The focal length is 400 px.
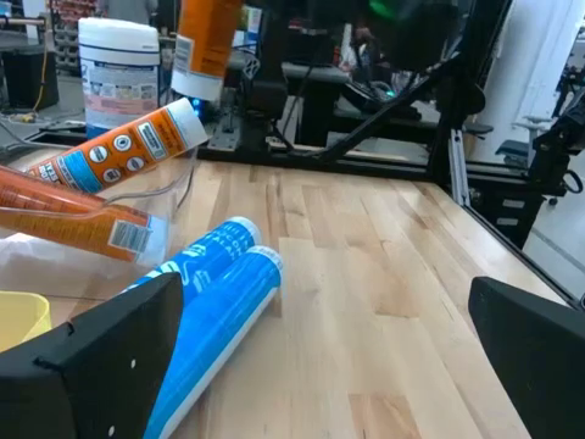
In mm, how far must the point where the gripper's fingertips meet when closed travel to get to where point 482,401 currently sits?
247

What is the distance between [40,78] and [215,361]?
424.4 centimetres

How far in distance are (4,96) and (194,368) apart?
14.186 feet

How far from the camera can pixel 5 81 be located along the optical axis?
350.7 centimetres

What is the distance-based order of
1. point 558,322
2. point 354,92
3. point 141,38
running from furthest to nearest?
1. point 354,92
2. point 141,38
3. point 558,322

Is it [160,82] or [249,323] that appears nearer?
[249,323]

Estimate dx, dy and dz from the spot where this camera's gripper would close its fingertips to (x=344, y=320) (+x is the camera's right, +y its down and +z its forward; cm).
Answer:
(3.6, 7.0, 24.4)

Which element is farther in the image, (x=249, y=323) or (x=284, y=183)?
(x=284, y=183)

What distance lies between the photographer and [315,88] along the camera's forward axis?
1015 mm

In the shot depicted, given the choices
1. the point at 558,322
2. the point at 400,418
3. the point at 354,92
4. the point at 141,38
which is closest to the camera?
the point at 558,322

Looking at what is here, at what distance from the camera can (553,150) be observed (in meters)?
0.76

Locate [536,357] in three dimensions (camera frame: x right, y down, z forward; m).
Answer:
(0.052, 0.029, 0.082)

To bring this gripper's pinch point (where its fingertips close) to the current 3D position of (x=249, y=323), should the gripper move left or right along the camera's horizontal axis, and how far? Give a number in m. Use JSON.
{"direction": "left", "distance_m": 0.044}

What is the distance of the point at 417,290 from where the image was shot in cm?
41.4

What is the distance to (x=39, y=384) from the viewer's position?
54 mm

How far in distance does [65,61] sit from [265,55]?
3853 mm

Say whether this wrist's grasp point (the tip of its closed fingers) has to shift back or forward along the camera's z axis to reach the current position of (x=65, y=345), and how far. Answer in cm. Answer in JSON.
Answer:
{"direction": "back", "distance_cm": 4.4}

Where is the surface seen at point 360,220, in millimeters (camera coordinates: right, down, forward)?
(96, 1, 559)

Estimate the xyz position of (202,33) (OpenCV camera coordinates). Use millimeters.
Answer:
(-81, -169, 359)

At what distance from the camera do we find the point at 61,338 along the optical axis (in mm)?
68

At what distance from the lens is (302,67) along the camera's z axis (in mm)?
1050

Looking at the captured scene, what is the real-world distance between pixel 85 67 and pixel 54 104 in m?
3.84

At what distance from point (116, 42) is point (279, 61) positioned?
0.25 metres

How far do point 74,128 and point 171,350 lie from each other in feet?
2.38

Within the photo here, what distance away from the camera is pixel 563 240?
2.34 m

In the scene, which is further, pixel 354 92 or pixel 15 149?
pixel 354 92

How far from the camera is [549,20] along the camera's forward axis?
319.4cm
